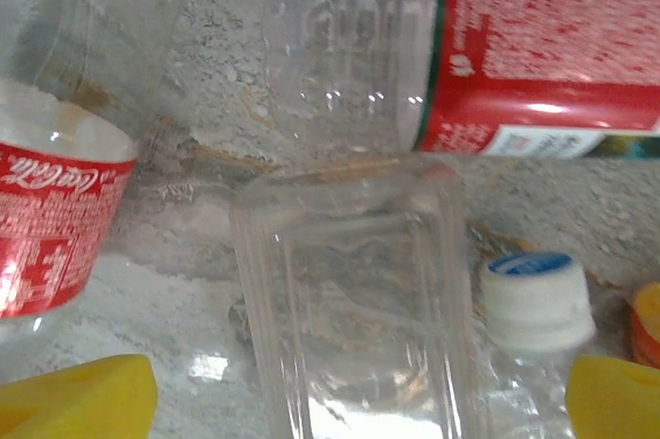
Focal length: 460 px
Q: In image pixels, stepping by dx = x of the white blue-topped cap at (535,295) minus x of the Coca-Cola bottle at (33,220) moves you which way, left or right?
A: right
Q: In a left-right flipped copy of this image, is the white blue-topped cap at (535,295) to the right or left of the gripper?
A: left
Q: If you rotated this photo by 180 degrees, would the Coca-Cola bottle at (33,220) be the lower of the two, compared with the white blue-topped cap at (535,295)?
A: yes
